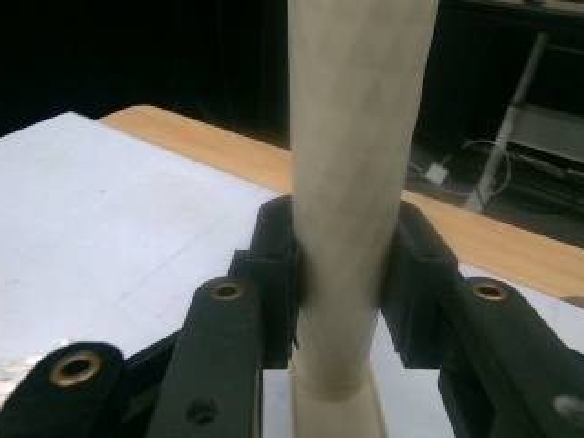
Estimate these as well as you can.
- Along the viewing direction, how far away is the brush at pixel <356, 137> (centimetres)?
- 6.8 cm
- Camera distance of point <223, 247> (centimetres)?
- 29.3 cm
- From where this photo was taken, how far away is point <563, 208> (centimetres)?
- 152.7 cm
- camera to point <214, 409> distance pls
Use centimetres.
- 5.0 cm
- Looking at this photo, what's the depth of point <448, 152> (centimetres)?
- 164.4 cm
- Estimate depth: point <90, 247>. Use centimetres.
- 28.9 cm
- Quick one: depth of point <201, 161> (centimetres)?
- 42.3 cm
- Tell me how far into the scene point <458, 376> sits, measured from the camera. Use centimetres.
- 7.2 cm
